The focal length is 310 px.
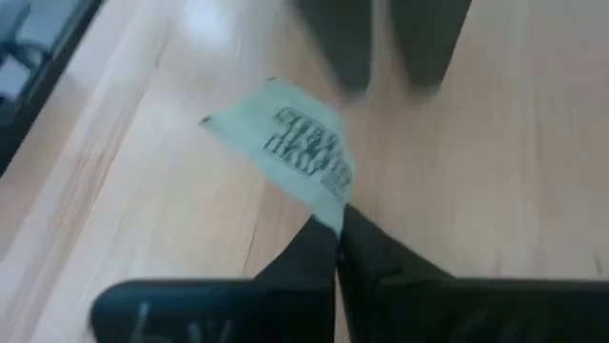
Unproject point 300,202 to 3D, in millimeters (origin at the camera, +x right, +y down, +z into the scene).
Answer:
(-2, 11, 116)

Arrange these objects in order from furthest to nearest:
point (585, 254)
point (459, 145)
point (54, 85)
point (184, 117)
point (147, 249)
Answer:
point (54, 85), point (184, 117), point (147, 249), point (459, 145), point (585, 254)

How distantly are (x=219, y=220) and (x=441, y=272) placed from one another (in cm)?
8.9

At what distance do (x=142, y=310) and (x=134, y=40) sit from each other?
0.220 m

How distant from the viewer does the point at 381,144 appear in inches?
4.58

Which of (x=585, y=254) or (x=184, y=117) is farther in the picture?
(x=184, y=117)

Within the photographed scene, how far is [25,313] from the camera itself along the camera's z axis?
0.137 metres

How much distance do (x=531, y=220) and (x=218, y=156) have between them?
119 mm

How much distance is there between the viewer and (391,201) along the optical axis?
0.106 m

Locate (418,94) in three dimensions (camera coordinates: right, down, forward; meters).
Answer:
(0.044, -0.030, 0.120)

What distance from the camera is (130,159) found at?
15.7 cm

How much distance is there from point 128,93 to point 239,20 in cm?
7.8

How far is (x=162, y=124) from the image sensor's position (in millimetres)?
161

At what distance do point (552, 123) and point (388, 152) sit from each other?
53 mm

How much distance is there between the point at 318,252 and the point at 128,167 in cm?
12.8

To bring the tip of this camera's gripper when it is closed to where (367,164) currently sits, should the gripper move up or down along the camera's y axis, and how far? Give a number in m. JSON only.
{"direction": "up", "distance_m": 0.022}

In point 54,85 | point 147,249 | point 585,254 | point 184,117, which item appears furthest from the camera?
point 54,85

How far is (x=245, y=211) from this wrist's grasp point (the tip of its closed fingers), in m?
0.037

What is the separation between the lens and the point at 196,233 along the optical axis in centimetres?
12.6

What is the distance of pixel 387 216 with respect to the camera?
105mm

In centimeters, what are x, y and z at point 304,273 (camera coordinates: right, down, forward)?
(0.0, 2.0, 6.1)

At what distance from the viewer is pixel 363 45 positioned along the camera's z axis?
0.111 m

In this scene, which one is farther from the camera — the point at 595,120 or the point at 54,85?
the point at 54,85

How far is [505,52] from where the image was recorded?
116 mm

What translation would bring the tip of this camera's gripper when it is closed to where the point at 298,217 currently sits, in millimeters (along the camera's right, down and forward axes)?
(-13, -2, 5)

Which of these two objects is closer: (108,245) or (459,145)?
(459,145)

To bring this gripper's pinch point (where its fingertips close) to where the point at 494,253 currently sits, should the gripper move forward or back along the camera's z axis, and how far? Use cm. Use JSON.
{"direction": "back", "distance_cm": 1.9}
